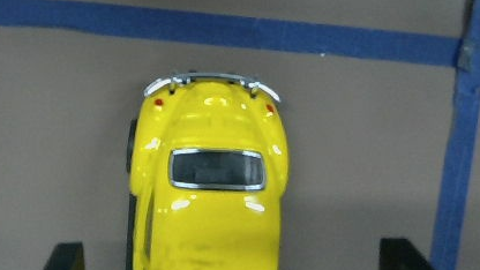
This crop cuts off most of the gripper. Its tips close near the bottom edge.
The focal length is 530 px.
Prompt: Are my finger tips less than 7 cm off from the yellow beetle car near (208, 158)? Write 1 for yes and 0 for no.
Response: 1

